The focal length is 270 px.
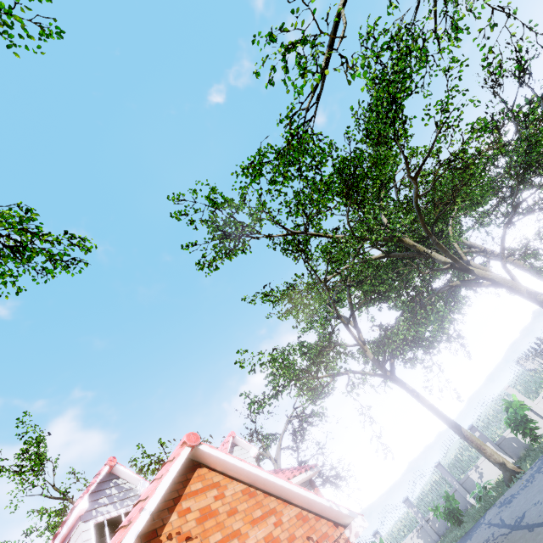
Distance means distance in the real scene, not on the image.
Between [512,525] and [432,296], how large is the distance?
10515 mm

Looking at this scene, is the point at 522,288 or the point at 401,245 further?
the point at 401,245

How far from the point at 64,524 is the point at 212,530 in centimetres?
770

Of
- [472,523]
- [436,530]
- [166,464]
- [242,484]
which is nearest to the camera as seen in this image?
[166,464]

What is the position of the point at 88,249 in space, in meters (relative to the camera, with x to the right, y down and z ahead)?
(-5.94, -0.73, 8.82)

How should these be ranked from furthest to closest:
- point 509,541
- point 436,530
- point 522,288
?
point 436,530 > point 522,288 > point 509,541

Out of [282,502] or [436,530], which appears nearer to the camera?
[282,502]

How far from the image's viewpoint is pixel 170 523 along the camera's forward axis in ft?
13.5

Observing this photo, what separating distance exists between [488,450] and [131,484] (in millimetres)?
17712

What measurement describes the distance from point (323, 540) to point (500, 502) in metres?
14.2

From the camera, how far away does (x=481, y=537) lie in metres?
12.0

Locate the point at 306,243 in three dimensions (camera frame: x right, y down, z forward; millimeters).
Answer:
(2377, -1919, 18328)

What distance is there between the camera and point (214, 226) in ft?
46.6

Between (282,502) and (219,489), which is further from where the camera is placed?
(282,502)

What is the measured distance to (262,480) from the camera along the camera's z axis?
5492mm

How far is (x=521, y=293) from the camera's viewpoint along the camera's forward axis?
13.1 m

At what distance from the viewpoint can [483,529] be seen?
41.2 feet

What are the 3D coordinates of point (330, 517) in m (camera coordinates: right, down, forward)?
(1.28, 5.34, 5.88)

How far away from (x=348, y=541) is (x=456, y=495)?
16.8m

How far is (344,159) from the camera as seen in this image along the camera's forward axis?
15.4 metres

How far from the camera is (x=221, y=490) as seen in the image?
5.03m

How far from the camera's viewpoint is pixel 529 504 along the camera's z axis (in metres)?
10.5

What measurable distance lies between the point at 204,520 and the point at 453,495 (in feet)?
57.3
